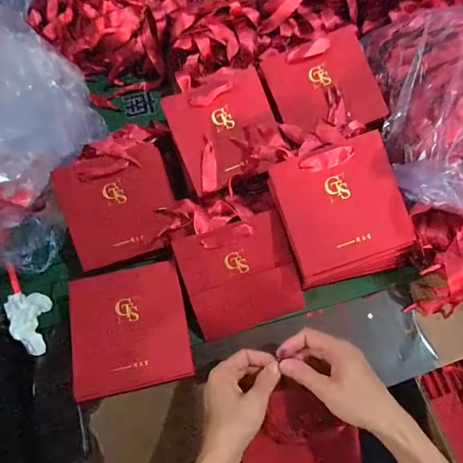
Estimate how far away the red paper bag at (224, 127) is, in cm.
49.5
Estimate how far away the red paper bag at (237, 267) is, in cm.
46.2
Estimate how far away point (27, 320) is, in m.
0.46
